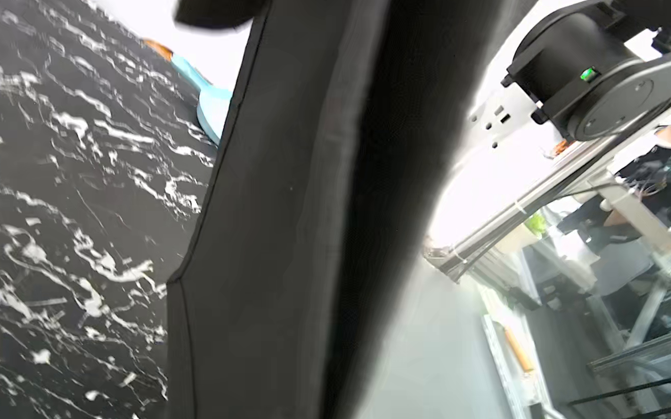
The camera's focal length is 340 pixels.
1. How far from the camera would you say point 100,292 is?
approx. 12.7 inches
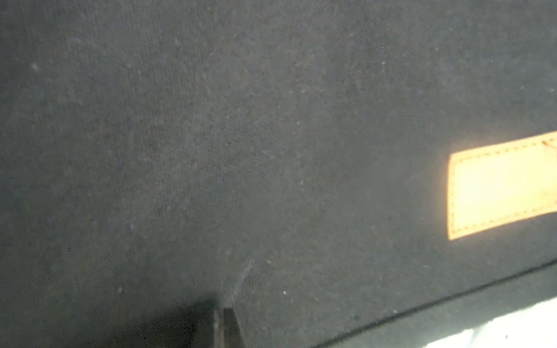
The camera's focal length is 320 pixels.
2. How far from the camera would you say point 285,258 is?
approx. 4.2 inches
